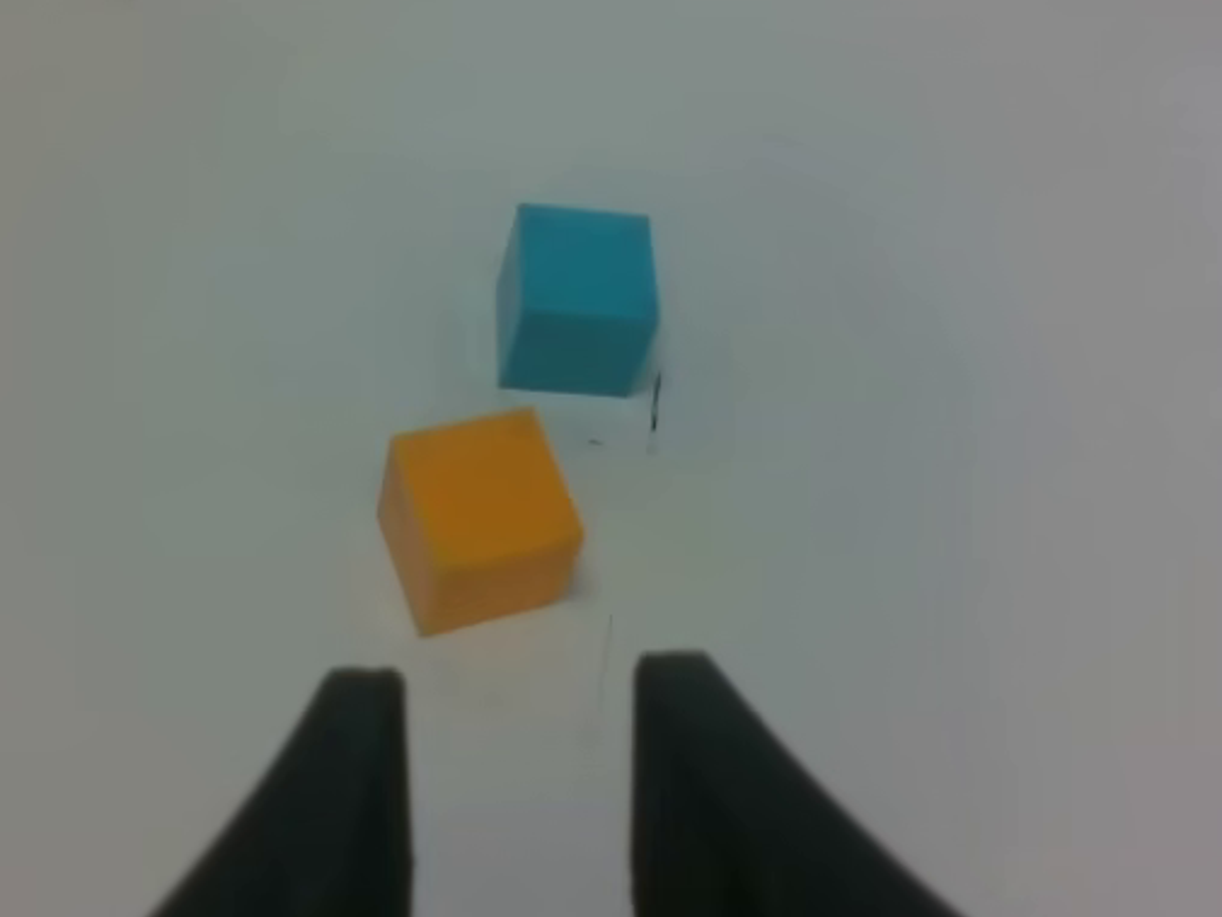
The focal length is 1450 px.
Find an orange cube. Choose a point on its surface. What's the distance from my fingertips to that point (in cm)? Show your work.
Where the fingertips would meet: pixel (504, 746), depth: about 12.0 cm
Orange cube: pixel (482, 516), depth: about 36.8 cm
Ahead = object depth - fingertip depth = 36.8 - 12.0 = 24.8 cm
Right of the fingertips: about 0.4 cm
Down from the fingertips: about 0.6 cm
Distance = sqrt(ahead^2 + right^2 + down^2) = sqrt(24.8^2 + 0.4^2 + 0.6^2) = 24.8 cm
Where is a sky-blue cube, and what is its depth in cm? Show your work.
Location: (579, 296)
Edges: (571, 392), (585, 209)
Size in the image = sqrt((585 - 571)^2 + (392 - 209)^2) = 184 px
True size: about 5.5 cm
Depth = focal length * true size / size in the image = 1450 * 5.5 / 184 = 43.3 cm
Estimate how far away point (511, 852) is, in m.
0.355
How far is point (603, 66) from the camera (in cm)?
54.3
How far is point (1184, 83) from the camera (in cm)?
58.6
